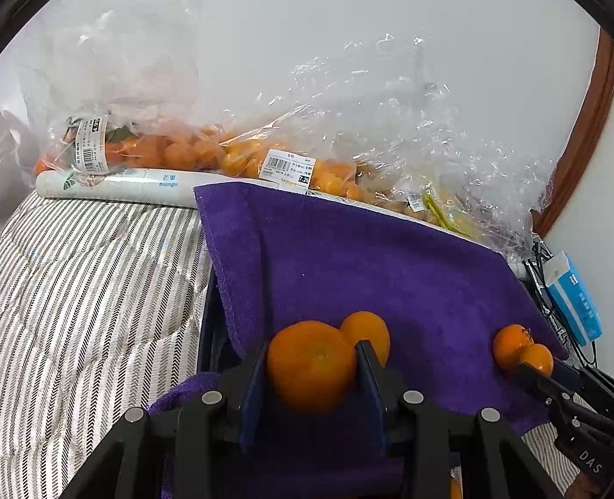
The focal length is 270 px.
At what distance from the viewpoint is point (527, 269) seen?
31.9cm

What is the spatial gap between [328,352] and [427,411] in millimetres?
47

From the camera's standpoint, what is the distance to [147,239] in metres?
0.19

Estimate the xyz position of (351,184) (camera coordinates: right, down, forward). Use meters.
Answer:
(0.051, -0.076, 0.300)

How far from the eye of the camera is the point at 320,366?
9.6cm

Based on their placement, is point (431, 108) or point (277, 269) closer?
point (277, 269)

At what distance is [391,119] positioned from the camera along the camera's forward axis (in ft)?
0.99

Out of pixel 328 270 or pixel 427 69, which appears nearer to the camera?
pixel 328 270

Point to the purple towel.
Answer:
(360,260)

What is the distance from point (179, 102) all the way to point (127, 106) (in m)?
0.07

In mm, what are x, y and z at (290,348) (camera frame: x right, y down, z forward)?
(-7, 39, 102)

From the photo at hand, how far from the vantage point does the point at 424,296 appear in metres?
0.22

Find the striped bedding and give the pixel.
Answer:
(78, 303)

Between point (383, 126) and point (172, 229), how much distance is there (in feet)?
0.88

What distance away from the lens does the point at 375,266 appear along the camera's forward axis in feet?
0.76

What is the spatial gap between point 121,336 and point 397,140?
1.139ft

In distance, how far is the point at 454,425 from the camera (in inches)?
2.29

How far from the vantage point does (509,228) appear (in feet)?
0.91

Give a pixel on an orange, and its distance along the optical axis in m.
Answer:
[311,366], 0.096 m

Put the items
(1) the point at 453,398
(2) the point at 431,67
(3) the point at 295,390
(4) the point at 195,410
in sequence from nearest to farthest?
(4) the point at 195,410 → (3) the point at 295,390 → (1) the point at 453,398 → (2) the point at 431,67
